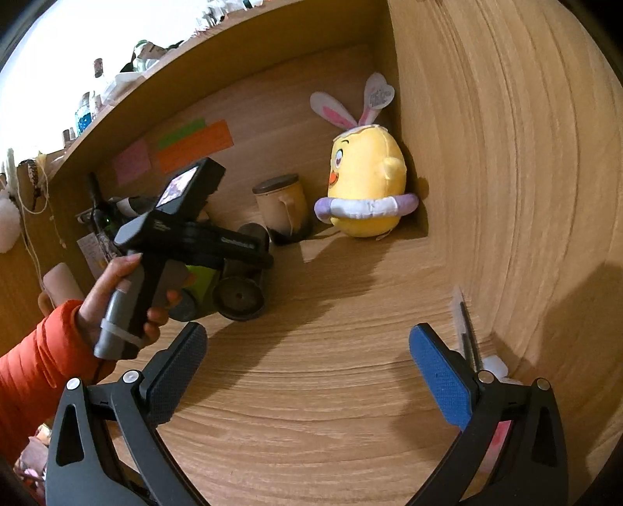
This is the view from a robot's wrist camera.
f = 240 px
farther from viewpoint the point at column 203, row 299 vs the point at column 478, row 356: the point at column 203, row 299
true distance the point at column 273, row 204 to the point at column 203, row 299: 19.9 cm
less depth (the point at column 172, row 153 vs the point at column 384, row 236): the point at column 384, row 236
the point at column 384, row 236–the point at column 302, row 215 distance: 14.6 cm
